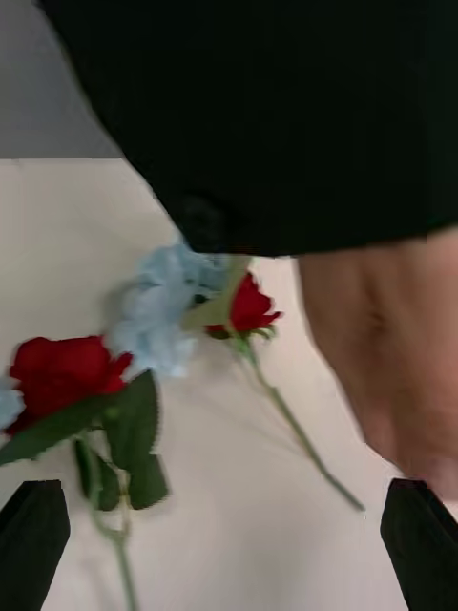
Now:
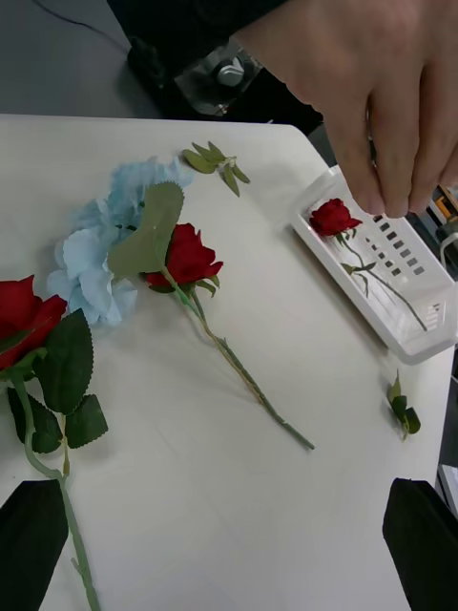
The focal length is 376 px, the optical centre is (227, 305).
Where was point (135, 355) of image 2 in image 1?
[192, 405]
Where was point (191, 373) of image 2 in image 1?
[244, 424]
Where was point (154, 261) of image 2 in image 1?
[218, 315]
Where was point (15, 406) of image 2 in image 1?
[81, 459]
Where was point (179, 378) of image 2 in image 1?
[233, 429]
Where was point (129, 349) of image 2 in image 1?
[186, 399]
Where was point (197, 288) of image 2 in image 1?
[252, 335]
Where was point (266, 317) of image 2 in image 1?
[317, 364]
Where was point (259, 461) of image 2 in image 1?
[309, 521]
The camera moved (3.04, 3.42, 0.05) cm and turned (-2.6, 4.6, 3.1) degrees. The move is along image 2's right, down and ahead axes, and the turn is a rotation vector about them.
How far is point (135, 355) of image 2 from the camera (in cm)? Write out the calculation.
In image 1: (192, 405)
Lens distortion: small
Corrected for the turn = (192, 405) rotated by (2.6, -4.6, -3.1) degrees = (167, 390)
Shift in y = 390 − 355 = 35 px
Pixels from centre = 390 − 305 = 85 px
Depth = (focal length × move down − pixels from centre × move ahead) / shift = (376 × 3.42 − 85 × 0.05) / 35 = (1285.92 − 4.25) / 35 = 1281.67 / 35 = 36.6 cm
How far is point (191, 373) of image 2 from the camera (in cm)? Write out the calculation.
In image 1: (244, 424)
Lens distortion: small
Corrected for the turn = (244, 424) rotated by (2.6, -4.6, -3.1) degrees = (220, 405)
Shift in y = 405 − 373 = 32 px
Pixels from centre = 405 − 305 = 100 px
Depth = (focal length × move down − pixels from centre × move ahead) / shift = (376 × 3.42 − 100 × 0.05) / 32 = (1285.92 − 5) / 32 = 1280.92 / 32 = 40.0 cm
